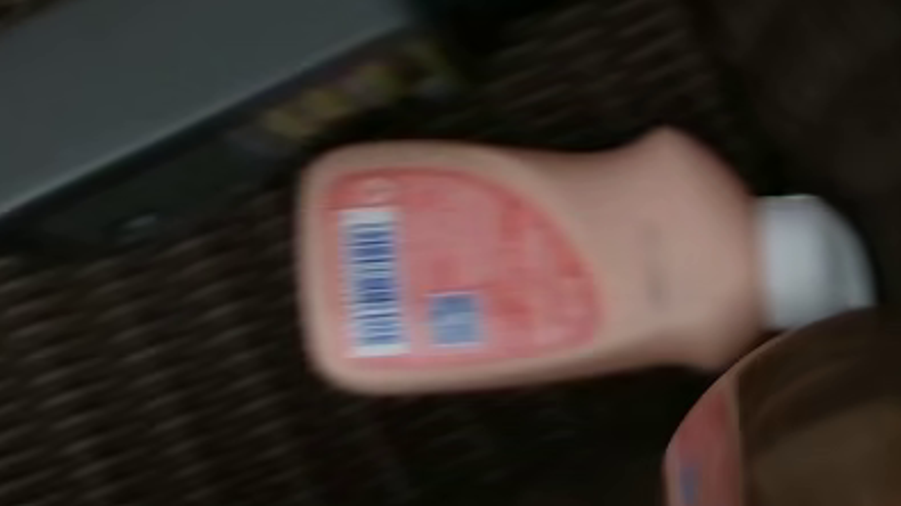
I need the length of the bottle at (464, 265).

roughly 11.3 centimetres

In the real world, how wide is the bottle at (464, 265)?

roughly 4.5 centimetres

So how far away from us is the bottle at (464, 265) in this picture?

roughly 27.9 centimetres

